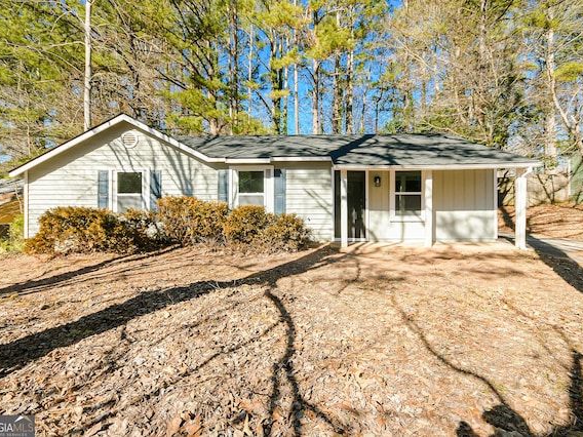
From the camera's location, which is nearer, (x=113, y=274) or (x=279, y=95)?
(x=113, y=274)

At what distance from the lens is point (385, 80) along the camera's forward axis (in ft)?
54.9

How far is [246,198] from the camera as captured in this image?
8.78 m

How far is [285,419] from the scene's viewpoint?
74.4 inches

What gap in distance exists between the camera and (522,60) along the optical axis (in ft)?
39.2

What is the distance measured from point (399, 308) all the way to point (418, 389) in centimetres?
158

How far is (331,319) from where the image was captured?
10.9 feet

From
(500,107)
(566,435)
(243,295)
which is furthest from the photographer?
(500,107)

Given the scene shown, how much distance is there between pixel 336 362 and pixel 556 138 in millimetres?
16511

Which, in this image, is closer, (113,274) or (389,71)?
(113,274)

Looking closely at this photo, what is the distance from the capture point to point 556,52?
11536 millimetres

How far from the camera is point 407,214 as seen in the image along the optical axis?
857 centimetres

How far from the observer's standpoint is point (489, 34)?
12.2 meters

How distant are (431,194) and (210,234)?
6085mm

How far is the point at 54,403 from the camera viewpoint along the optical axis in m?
2.08

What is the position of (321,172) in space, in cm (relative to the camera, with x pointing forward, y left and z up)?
(872, -94, 141)

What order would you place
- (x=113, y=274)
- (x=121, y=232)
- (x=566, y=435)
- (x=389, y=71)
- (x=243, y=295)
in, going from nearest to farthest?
(x=566, y=435)
(x=243, y=295)
(x=113, y=274)
(x=121, y=232)
(x=389, y=71)

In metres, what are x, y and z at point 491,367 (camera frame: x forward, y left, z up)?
(2.39, -1.71, -1.27)

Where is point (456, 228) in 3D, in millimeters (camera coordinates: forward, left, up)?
(8519, -5017, -294)

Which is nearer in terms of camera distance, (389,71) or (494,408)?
(494,408)

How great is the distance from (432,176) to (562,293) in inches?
193

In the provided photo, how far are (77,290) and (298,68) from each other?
17.1 metres

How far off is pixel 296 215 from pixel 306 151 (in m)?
2.17
